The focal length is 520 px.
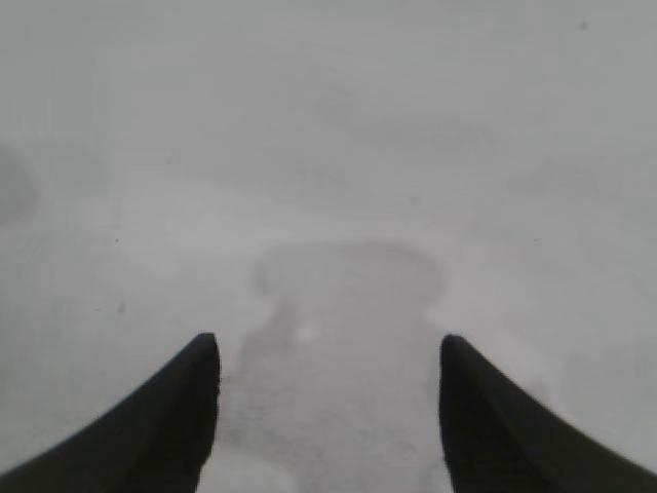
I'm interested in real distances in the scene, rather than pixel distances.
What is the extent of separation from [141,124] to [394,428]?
18.5 centimetres

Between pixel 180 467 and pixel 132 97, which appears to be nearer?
pixel 180 467

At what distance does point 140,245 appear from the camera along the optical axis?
0.247 m

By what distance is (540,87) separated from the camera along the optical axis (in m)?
0.252

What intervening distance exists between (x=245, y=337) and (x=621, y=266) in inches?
6.65

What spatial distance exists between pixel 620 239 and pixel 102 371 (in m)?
0.238

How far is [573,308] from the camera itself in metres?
0.231

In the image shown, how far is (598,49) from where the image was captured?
254 mm

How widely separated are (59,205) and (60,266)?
0.097ft

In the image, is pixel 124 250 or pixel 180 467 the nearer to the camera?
pixel 180 467

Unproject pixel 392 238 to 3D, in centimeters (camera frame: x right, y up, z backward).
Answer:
(2.8, -0.2, -24.2)

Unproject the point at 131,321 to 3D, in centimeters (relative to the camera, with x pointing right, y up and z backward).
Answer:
(-9.1, -3.9, -24.1)

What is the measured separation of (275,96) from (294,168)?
39 mm

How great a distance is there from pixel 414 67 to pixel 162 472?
0.725 feet

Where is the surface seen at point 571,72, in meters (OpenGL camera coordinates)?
(0.114, 0.077, -0.252)

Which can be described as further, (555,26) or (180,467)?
(555,26)

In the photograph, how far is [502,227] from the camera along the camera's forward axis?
0.240m

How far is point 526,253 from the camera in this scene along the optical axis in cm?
23.7

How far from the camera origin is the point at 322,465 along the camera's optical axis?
225 mm

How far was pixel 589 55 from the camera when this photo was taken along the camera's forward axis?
9.98 inches

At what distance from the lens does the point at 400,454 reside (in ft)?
0.733
